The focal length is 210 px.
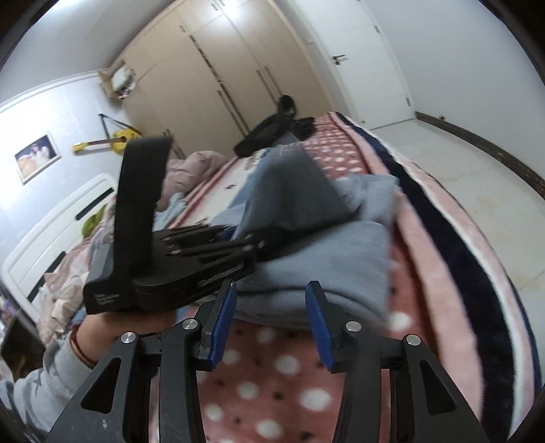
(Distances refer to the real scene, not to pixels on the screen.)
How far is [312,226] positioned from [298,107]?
191.0 cm

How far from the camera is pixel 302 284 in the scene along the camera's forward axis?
5.76 inches

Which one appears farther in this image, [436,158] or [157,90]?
[157,90]

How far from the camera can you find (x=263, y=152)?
3.119 feet

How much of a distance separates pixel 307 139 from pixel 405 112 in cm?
221.3

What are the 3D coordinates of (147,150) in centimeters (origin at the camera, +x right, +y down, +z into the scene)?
(-6.6, -4.4, 9.5)

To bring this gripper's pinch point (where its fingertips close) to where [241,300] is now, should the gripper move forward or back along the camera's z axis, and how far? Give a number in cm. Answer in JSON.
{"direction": "forward", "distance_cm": 4.5}

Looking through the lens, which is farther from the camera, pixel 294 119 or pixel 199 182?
pixel 199 182

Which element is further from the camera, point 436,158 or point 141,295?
point 436,158

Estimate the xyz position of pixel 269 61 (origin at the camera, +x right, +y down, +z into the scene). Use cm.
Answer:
(1.9, -154.6, 144.3)

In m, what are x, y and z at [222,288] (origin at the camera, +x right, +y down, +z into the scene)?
(-0.023, 0.029, 0.105)

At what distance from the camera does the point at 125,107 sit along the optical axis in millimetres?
1845

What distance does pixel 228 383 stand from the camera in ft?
0.49

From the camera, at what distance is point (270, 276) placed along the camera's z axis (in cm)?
16.0

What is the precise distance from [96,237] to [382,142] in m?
1.33

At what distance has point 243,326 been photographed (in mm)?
200

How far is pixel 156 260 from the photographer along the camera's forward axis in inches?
4.73

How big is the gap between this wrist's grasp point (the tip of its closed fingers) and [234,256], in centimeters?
3.2

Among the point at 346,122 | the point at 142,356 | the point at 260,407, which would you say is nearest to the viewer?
the point at 142,356

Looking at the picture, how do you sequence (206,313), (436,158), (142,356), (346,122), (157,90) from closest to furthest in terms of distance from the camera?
(142,356) → (206,313) → (346,122) → (436,158) → (157,90)

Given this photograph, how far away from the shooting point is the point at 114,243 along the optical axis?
0.308 feet

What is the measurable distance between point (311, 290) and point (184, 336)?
6.6 centimetres

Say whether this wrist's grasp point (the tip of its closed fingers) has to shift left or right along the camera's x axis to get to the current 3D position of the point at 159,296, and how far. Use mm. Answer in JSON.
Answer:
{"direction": "left", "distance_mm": 60}

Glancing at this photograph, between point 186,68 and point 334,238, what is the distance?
231.6 cm

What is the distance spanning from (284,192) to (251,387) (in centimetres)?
16.7

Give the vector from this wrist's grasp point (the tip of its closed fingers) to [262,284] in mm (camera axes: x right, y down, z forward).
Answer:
(-5, 5, 33)

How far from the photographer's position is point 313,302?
0.10 m
